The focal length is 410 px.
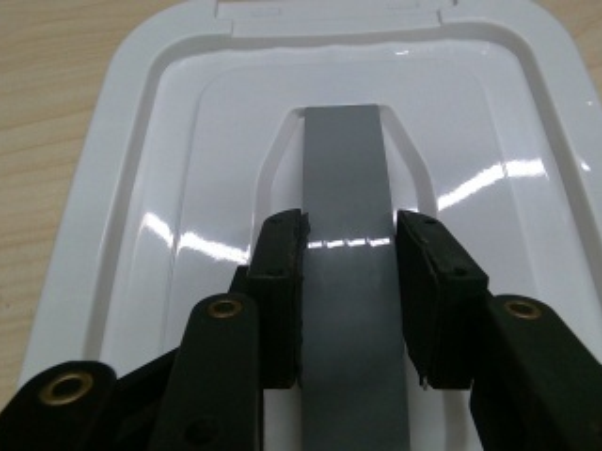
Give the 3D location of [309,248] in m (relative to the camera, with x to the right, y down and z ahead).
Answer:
(0.002, 0.006, 0.096)

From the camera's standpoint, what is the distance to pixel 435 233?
86 mm

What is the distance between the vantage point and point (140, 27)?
16.5cm

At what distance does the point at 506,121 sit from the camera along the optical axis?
13.7 cm

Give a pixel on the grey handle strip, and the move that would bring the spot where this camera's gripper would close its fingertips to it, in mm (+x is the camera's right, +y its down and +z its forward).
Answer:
(345,170), offset (-2, -22, -5)

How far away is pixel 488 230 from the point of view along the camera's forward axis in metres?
0.122

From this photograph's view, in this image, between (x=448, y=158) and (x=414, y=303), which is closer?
(x=414, y=303)

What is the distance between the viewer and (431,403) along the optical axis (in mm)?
90

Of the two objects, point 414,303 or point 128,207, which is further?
point 128,207

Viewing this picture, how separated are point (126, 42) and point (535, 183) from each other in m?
0.158

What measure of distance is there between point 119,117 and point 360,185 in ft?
0.309

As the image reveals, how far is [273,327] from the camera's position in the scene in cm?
7.5

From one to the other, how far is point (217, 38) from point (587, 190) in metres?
0.141

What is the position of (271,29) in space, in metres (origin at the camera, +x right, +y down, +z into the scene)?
(-0.011, -0.077, 0.159)

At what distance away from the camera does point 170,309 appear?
123mm

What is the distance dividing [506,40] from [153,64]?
5.27 inches

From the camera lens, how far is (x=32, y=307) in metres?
0.129

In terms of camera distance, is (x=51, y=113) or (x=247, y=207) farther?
(x=51, y=113)
